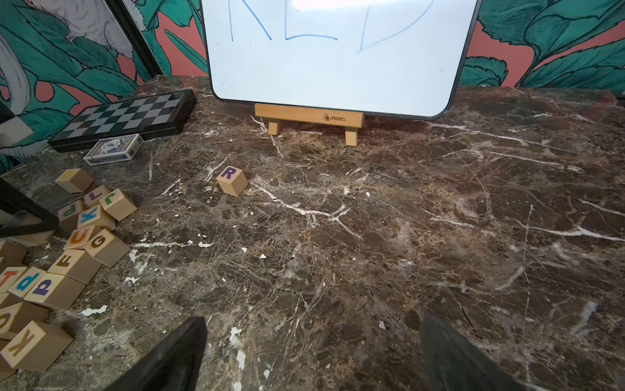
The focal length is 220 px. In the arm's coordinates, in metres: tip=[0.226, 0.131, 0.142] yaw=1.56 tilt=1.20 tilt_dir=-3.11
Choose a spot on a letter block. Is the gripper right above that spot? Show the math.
Letter block: pixel (233, 181)
Spot straight below the gripper: (328, 371)
Offset right in the picture ≈ -0.129 m
Offset up in the picture ≈ 0.212 m
Picture right, in the arm's axes = (cos(yaw), sin(yaw)) = (cos(1.56), sin(1.56)) = (0.011, 1.000)
Picture up, in the arm's axes = (-sin(yaw), cos(yaw)) = (-1.000, 0.011)
Move = offset right × picture right + offset up × picture up = -0.129 × (0.011, 1.000) + 0.212 × (-1.000, 0.011) = (-0.213, -0.127) m
Goal = tip + move = (0.226, 0.131) + (-0.213, -0.127) = (0.013, 0.004) m
Distance to move = √((-0.213)² + (-0.127)²) = 0.248 m
Lined up (within 0.02 m)? 0.248 ≥ 0.02, so no
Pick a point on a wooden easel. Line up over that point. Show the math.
Wooden easel: pixel (278, 113)
Spot straight below the gripper: (328, 371)
Offset right in the picture ≈ -0.068 m
Offset up in the picture ≈ 0.336 m
Picture right, in the arm's axes = (cos(yaw), sin(yaw)) = (cos(1.56), sin(1.56)) = (0.011, 1.000)
Picture up, in the arm's axes = (-sin(yaw), cos(yaw)) = (-1.000, 0.011)
Move = offset right × picture right + offset up × picture up = -0.068 × (0.011, 1.000) + 0.336 × (-1.000, 0.011) = (-0.337, -0.064) m
Goal = tip + move = (0.226, 0.131) + (-0.337, -0.064) = (-0.111, 0.067) m
Distance to move = √((-0.337)² + (-0.064)²) = 0.343 m
Lined up before moving (within 0.02 m)? 0.343 ≥ 0.02, so no
